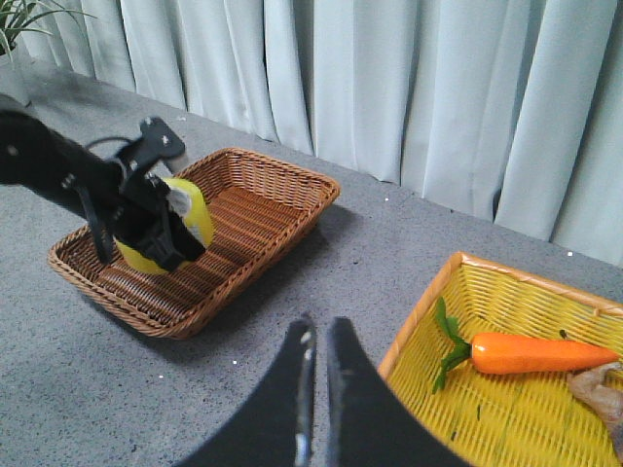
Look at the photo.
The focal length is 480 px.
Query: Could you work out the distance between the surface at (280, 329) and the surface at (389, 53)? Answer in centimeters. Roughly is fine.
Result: The distance is about 41 cm.
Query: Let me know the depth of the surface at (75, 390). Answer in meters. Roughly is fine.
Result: 0.51 m.
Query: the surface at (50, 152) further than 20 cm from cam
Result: Yes
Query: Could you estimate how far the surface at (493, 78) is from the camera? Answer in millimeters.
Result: 581 mm, roughly.
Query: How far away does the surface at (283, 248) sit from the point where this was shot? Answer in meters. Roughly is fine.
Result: 0.61 m or so.
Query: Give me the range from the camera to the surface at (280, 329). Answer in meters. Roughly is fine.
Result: It's roughly 0.56 m from the lens.
